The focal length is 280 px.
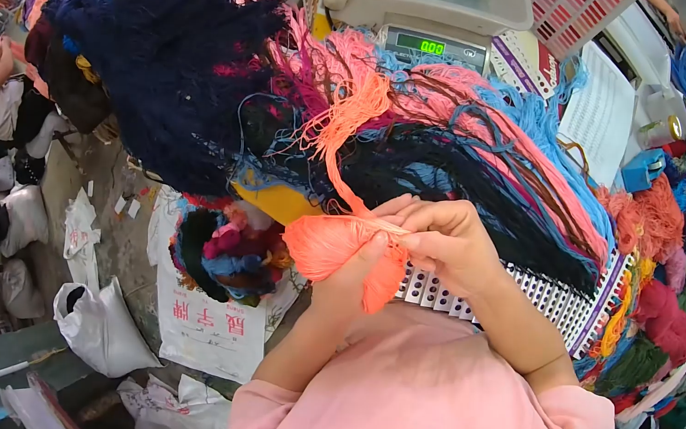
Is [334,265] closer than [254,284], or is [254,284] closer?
[334,265]

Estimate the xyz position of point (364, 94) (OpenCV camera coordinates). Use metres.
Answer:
(0.030, -0.166, 0.369)

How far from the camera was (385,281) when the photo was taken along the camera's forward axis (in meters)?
0.240

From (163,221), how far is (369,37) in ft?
3.607

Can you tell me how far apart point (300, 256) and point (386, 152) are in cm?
21.9

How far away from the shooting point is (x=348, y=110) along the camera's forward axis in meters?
0.370

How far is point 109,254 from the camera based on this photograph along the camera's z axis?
108.4 cm

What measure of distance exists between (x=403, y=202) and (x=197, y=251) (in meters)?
0.800

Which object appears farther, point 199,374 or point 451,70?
point 199,374

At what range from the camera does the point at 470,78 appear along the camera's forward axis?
36.8cm

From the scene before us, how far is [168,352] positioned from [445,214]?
134.4cm

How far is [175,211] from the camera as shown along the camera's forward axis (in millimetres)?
1043

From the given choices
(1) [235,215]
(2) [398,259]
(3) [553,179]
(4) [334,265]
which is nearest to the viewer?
(4) [334,265]

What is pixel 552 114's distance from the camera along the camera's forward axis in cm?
37.6

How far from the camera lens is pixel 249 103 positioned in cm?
36.9

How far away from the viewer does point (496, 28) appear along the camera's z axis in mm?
306

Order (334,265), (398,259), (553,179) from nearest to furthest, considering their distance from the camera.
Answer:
(334,265), (398,259), (553,179)

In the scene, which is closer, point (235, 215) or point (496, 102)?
point (496, 102)

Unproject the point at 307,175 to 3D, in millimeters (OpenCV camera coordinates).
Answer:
(-52, -57, 415)

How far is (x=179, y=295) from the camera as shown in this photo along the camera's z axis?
3.436ft

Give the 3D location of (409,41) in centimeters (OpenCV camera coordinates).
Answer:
(10.9, -27.2, 38.1)

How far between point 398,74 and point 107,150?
144.5 centimetres

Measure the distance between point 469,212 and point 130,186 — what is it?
141.0cm
